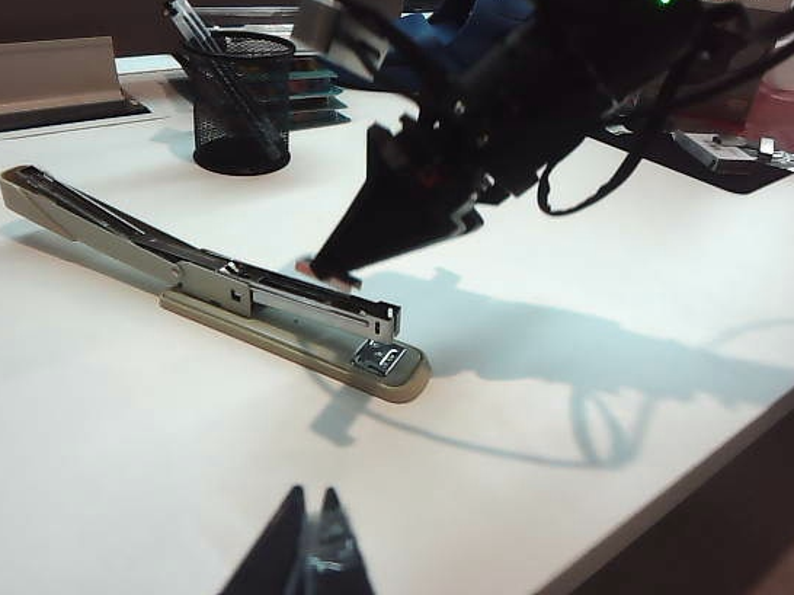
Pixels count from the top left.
<question>How far ahead, along the approach direction, is the silver magazine at (313, 300) from the gripper fingers?
1) 10.2 cm 2) 22.4 cm 3) 49.0 cm</question>
<answer>2</answer>
